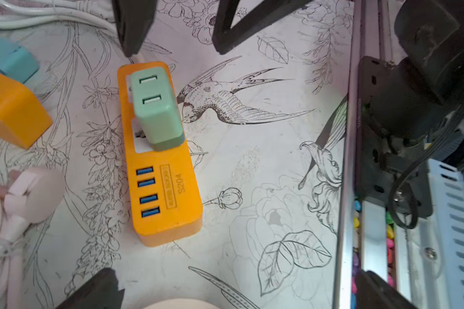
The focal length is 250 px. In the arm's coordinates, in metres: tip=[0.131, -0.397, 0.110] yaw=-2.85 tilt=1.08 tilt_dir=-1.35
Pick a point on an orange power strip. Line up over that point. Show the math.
Orange power strip: pixel (165, 197)
Going straight down, the gripper lands at: (220, 304)
Gap right in the image ≈ -0.045 m
Gap up in the image ≈ 0.061 m
Image right, in the arm's axes = (cos(yaw), sin(yaw)) = (cos(-2.85), sin(-2.85)) = (-0.958, -0.287)
Image up, in the arm's axes = (-sin(yaw), cos(yaw)) = (0.287, -0.958)
Move = gap right * image right + gap up * image up = -0.045 * (-0.958, -0.287) + 0.061 * (0.287, -0.958) = (0.061, -0.046) m
Target = tip + move = (0.131, -0.397) + (0.061, -0.046) = (0.192, -0.443) m
Length of the move = sqrt(0.061^2 + (-0.046)^2) = 0.076 m
Lined up before moving (within 0.02 m)? 0.076 >= 0.02, so no
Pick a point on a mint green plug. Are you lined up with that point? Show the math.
Mint green plug: pixel (153, 97)
Going straight down, the gripper lands at: (220, 304)
Gap right in the image ≈ -0.056 m
Gap up in the image ≈ 0.108 m
Image right, in the arm's axes = (cos(yaw), sin(yaw)) = (cos(-2.85), sin(-2.85)) = (-0.958, -0.287)
Image up, in the arm's axes = (-sin(yaw), cos(yaw)) = (0.287, -0.958)
Move = gap right * image right + gap up * image up = -0.056 * (-0.958, -0.287) + 0.108 * (0.287, -0.958) = (0.085, -0.087) m
Target = tip + move = (0.131, -0.397) + (0.085, -0.087) = (0.216, -0.484) m
Length of the move = sqrt(0.085^2 + (-0.087)^2) = 0.122 m
Lined up (within 0.02 m)? 0.122 >= 0.02, so no
